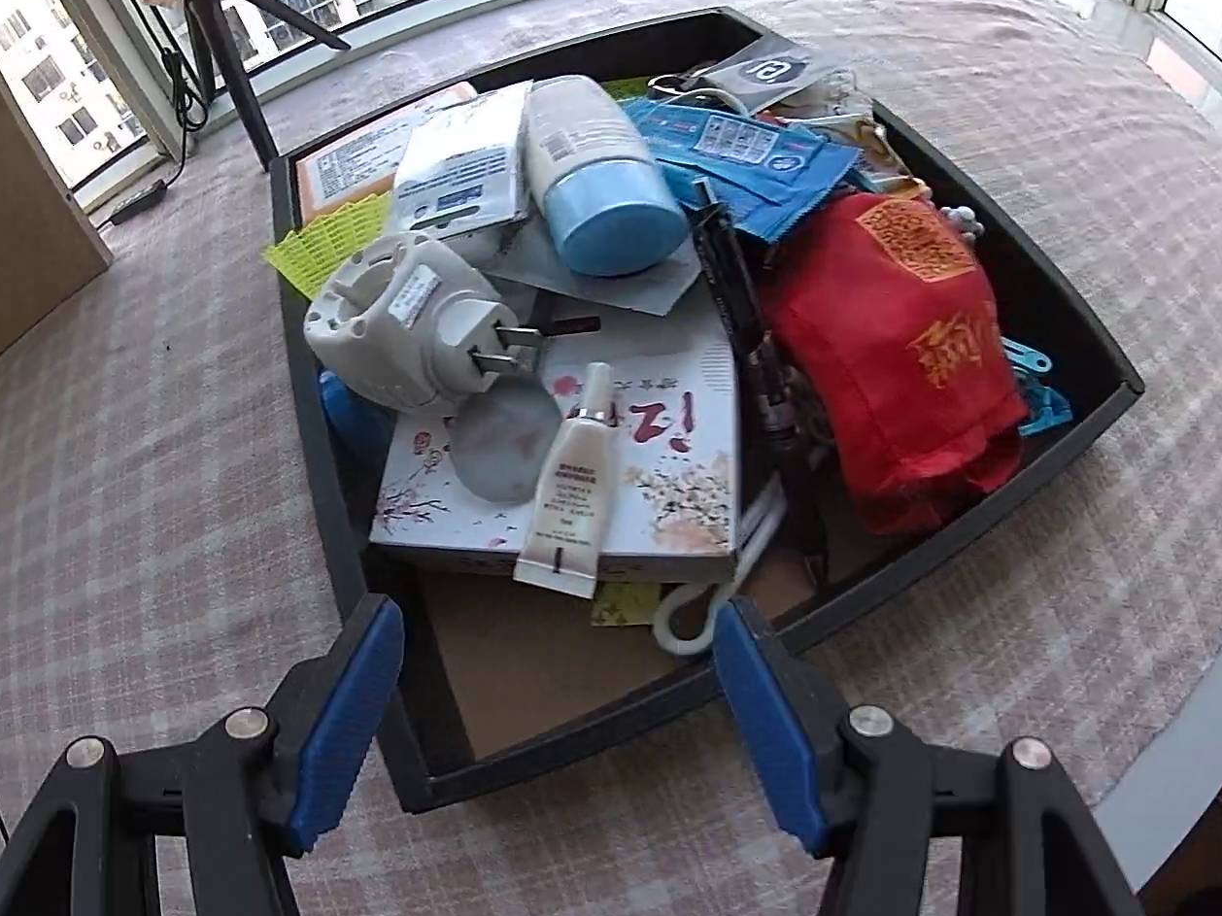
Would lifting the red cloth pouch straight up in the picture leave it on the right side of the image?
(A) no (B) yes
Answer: (B) yes
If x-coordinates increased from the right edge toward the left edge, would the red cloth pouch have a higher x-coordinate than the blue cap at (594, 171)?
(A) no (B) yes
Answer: (A) no
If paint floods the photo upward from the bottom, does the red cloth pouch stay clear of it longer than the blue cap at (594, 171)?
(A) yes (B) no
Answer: (B) no
